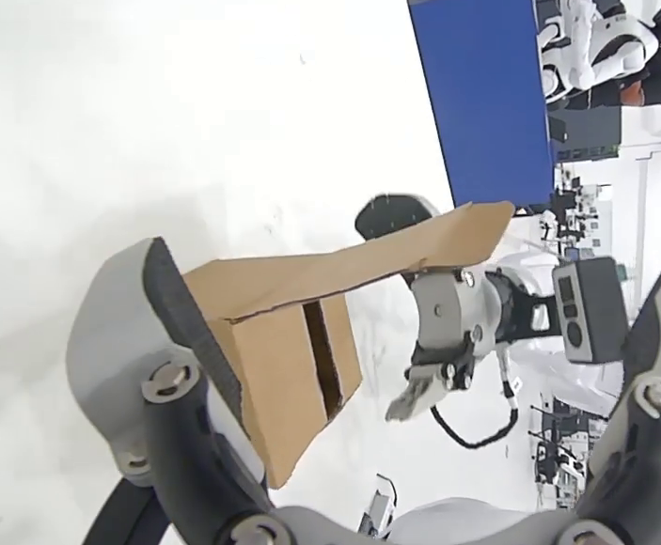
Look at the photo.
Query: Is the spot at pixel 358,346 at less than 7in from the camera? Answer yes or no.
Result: no
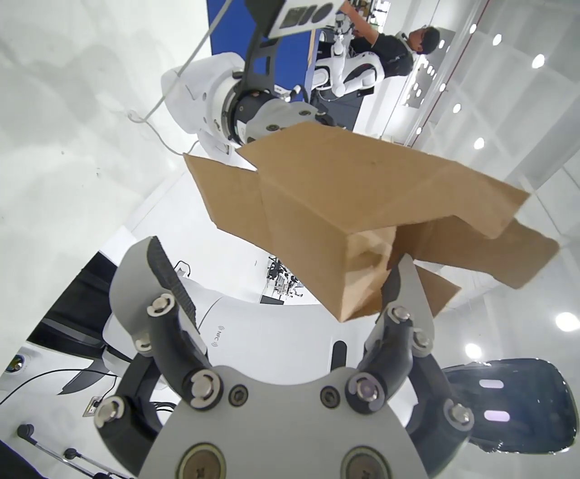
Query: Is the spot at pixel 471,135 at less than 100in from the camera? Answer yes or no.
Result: no
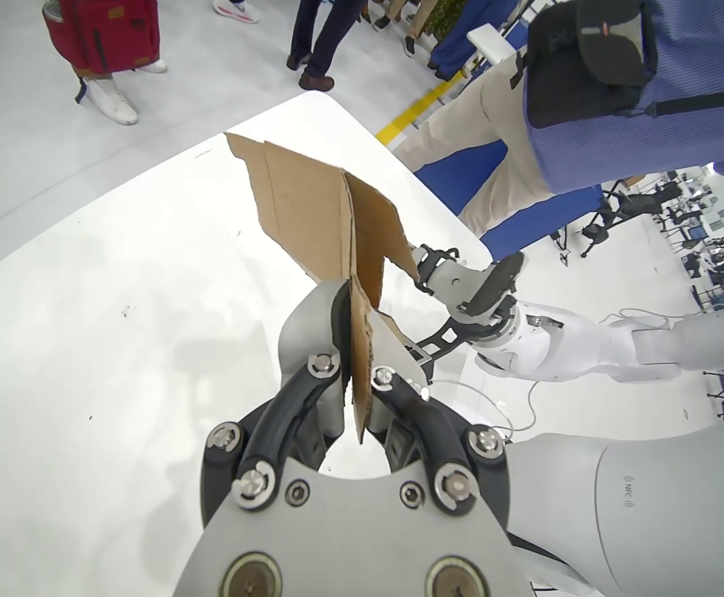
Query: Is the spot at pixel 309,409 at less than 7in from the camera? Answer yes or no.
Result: yes
